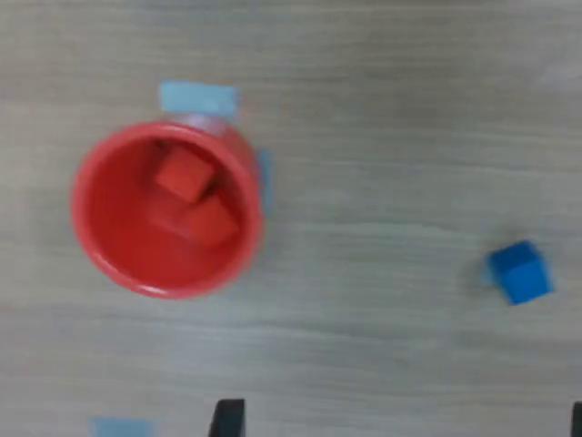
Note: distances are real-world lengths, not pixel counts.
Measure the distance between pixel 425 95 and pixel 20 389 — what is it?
0.35 meters

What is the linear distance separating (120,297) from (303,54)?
20.3cm

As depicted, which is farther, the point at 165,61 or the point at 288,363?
the point at 288,363

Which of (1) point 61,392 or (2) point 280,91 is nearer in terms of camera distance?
(2) point 280,91

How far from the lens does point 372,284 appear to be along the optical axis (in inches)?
14.47

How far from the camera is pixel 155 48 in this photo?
321 mm

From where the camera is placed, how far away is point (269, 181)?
13.61 inches

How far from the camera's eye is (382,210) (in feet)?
1.14

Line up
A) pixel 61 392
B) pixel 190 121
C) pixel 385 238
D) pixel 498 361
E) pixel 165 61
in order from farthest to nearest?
pixel 61 392, pixel 498 361, pixel 385 238, pixel 165 61, pixel 190 121

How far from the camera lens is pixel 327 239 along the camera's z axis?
358 mm

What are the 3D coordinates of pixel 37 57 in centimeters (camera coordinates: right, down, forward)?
(-14.7, -9.4, 32.6)

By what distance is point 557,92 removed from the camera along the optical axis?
317mm

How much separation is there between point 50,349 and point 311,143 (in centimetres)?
24.0

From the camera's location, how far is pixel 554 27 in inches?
11.98

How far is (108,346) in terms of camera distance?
1.307ft

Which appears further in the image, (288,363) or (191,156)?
(288,363)

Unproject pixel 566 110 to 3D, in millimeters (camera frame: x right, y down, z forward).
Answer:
(158, -62, 320)

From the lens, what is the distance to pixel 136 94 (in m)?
0.33

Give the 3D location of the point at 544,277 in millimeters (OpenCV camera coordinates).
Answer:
(150, 34, 332)

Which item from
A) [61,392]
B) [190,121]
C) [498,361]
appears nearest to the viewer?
[190,121]

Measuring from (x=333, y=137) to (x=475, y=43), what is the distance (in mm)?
93

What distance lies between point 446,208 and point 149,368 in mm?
235

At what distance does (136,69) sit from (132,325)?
0.17m
